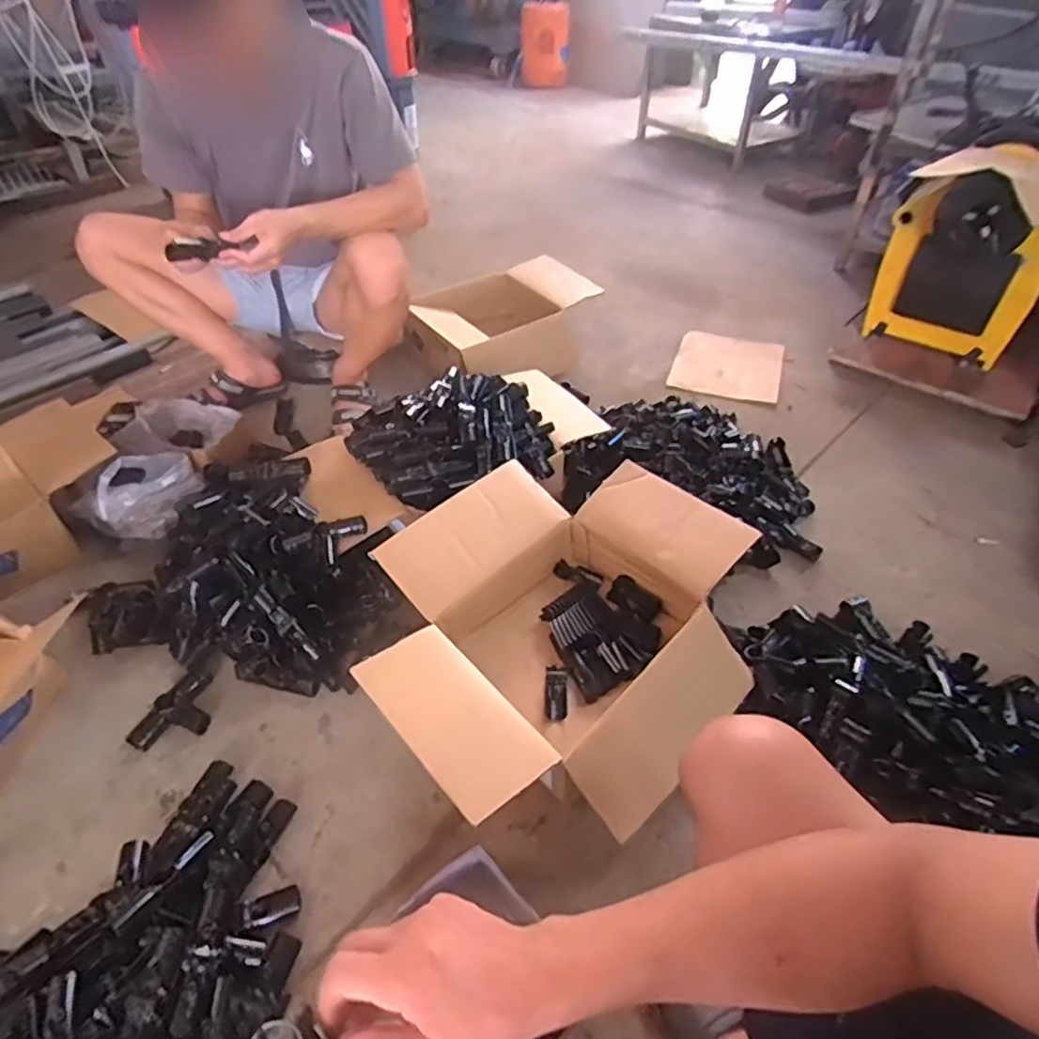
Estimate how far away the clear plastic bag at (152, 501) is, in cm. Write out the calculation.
Edge pixels: (93, 489), (202, 489)
Physical size ≈ 19.6 cm
Size in the image = 202 − 93 = 109 px
Focal length ≈ 660 px
Depth = focal length × physical size / size in the image = 660 × 19.6 / 109 = 118.7 cm
